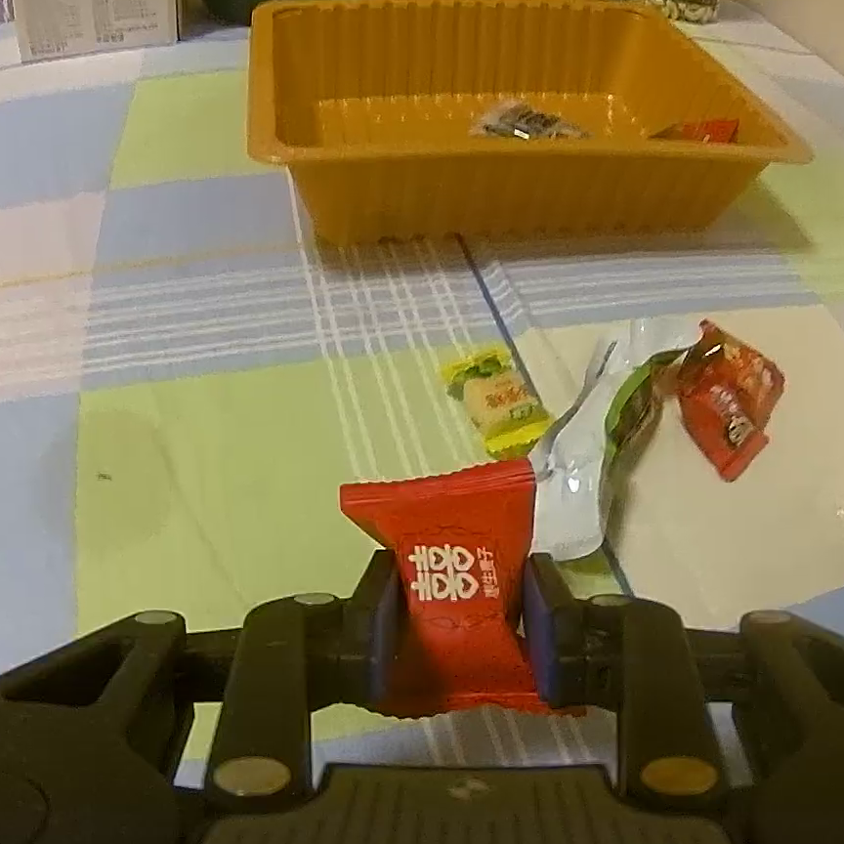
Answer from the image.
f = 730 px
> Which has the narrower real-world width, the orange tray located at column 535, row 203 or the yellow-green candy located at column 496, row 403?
the yellow-green candy
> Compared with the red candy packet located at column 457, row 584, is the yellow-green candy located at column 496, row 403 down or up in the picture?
up
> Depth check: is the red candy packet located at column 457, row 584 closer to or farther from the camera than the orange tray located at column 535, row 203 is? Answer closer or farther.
closer
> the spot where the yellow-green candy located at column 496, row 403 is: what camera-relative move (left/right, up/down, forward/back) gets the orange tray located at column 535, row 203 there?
left by 2.1 centimetres, then down by 9.2 centimetres, then back by 6.7 centimetres
